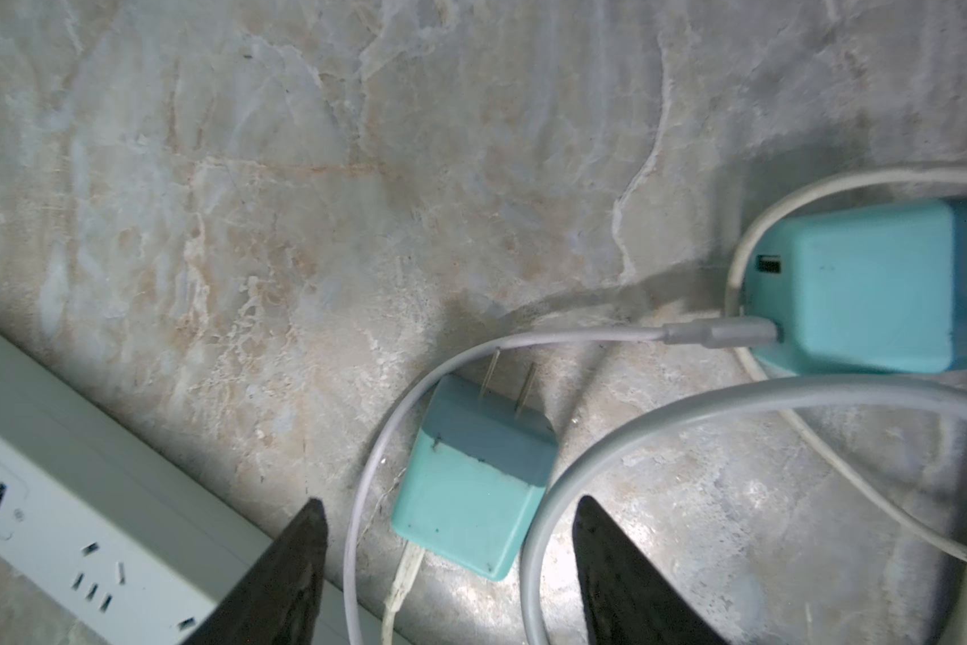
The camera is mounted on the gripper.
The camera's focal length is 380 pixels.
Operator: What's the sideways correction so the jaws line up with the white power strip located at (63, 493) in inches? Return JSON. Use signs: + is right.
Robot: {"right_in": -5.4}
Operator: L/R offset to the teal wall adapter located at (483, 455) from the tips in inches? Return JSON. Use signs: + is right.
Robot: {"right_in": 0.5}
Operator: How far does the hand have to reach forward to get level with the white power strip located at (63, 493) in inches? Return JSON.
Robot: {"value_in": 1.2}
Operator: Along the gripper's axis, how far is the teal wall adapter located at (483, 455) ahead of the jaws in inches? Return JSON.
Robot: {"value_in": 1.0}
